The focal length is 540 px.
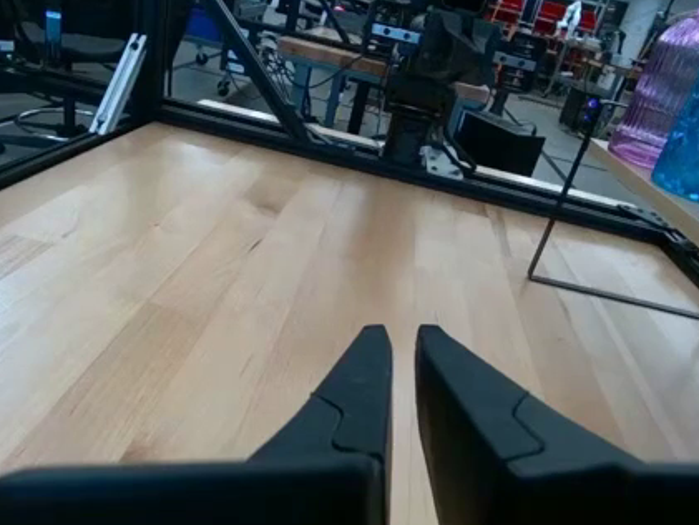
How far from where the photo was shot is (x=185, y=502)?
0.112ft

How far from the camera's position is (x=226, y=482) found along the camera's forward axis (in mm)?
35

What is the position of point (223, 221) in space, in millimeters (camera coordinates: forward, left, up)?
(513, 121, 39)

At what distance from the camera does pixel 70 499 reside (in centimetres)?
3.4

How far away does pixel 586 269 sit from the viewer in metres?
0.60

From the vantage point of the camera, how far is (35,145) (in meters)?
0.57

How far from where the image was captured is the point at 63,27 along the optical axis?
2.473ft

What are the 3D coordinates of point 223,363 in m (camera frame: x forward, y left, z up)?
(0.333, 0.079, -0.062)

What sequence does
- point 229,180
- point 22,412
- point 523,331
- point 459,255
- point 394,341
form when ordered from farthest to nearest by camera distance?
point 229,180 > point 459,255 > point 523,331 > point 394,341 > point 22,412

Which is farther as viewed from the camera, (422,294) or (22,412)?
(422,294)

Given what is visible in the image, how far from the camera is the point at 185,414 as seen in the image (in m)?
0.29

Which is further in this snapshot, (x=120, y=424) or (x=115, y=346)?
(x=115, y=346)

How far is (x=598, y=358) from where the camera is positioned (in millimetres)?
437

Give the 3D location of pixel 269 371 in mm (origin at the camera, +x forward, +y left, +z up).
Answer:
(336, 50, -68)

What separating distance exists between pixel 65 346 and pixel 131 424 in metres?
0.08

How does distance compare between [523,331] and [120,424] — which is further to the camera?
[523,331]

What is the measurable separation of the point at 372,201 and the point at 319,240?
0.15 meters

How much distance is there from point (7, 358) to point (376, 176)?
1.716 ft

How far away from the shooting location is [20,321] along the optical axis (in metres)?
0.33

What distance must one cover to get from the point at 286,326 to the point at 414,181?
16.25 inches

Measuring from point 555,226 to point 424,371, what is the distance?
26.68 inches

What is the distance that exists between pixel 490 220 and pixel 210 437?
0.50 m

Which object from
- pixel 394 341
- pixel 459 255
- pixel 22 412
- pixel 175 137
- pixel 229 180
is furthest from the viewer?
pixel 175 137
